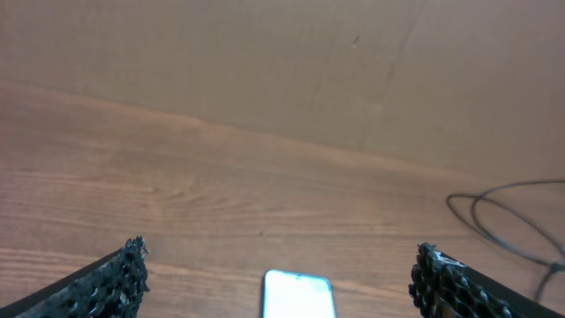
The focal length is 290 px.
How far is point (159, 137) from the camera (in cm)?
51.3
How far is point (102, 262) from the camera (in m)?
0.078
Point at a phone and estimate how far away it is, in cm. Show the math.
Position in the image: (297, 292)
Endpoints: (263, 293), (332, 293)
Span in the image = 332 − 263 = 69 px
True span ≈ 7.9 cm
Depth = focal length × true span / span in the image = 290 × 7.9 / 69 = 33.2 cm
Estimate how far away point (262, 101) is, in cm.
61.4
